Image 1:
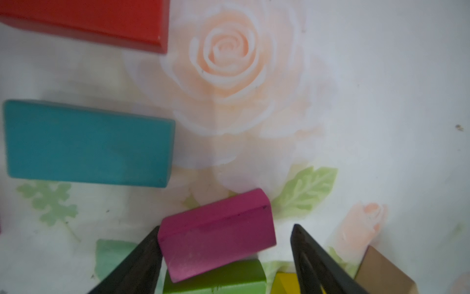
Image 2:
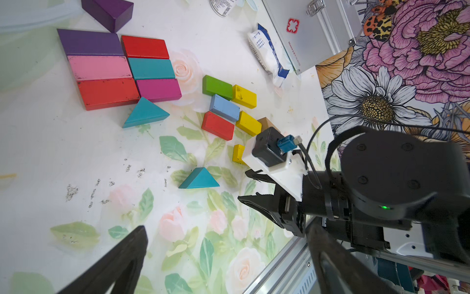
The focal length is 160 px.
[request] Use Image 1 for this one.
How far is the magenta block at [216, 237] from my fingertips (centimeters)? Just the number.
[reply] 1.0
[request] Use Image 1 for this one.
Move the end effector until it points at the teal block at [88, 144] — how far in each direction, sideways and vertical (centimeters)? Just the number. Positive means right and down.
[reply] -6.0, -5.5
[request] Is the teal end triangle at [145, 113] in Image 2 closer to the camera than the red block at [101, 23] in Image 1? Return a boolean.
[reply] False
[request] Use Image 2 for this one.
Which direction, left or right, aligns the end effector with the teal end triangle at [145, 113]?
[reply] left
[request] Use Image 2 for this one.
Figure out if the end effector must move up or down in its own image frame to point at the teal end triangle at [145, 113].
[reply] up
